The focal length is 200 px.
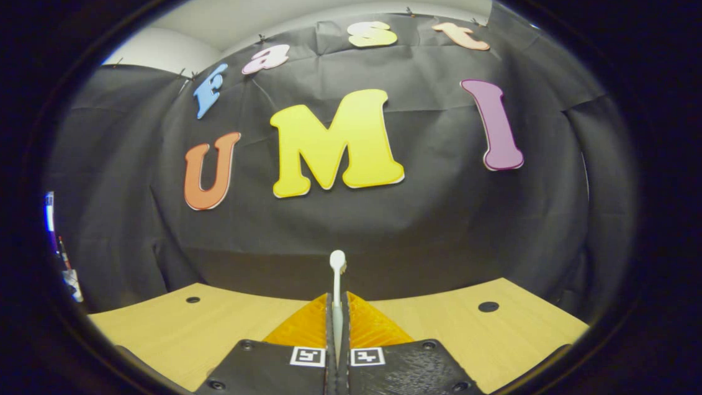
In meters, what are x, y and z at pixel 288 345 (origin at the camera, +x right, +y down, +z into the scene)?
(-0.027, 0.075, 0.062)

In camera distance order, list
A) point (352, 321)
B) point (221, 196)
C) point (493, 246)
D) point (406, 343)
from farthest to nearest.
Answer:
point (221, 196)
point (493, 246)
point (352, 321)
point (406, 343)

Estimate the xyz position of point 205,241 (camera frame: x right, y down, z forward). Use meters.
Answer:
(-0.486, 0.163, 0.519)

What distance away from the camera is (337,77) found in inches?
20.92

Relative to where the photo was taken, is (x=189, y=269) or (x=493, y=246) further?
(x=189, y=269)

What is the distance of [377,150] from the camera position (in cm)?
47.5

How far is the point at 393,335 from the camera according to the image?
0.254 feet

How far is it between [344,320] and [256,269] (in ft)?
1.684

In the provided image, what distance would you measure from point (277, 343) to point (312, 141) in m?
0.518

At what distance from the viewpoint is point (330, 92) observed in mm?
524

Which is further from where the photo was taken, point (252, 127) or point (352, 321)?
point (252, 127)

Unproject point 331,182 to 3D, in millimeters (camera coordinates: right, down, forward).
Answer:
(-47, -41, 490)

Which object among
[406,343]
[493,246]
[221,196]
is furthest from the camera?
[221,196]

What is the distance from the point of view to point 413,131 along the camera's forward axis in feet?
1.516

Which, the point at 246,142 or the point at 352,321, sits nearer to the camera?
the point at 352,321

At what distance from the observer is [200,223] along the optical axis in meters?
0.531

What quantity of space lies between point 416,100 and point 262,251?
2.100ft

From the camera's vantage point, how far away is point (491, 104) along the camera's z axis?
39.7cm

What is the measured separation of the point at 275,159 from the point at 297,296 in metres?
0.455

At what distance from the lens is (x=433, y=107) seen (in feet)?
1.495

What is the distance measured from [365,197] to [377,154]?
0.403ft

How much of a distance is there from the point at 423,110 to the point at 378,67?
248mm

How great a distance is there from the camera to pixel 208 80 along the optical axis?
64.8 centimetres
